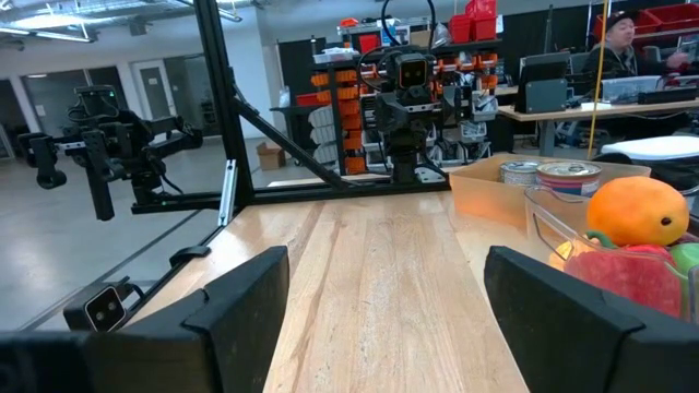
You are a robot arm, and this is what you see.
How far is the orange at (x=637, y=209) laterally from where the fingertips are? Measure in meters.
right by 0.232

What's the along-axis gap between the gripper tips and the orange at (x=637, y=209)? Measure in meters. Just the number.
0.180

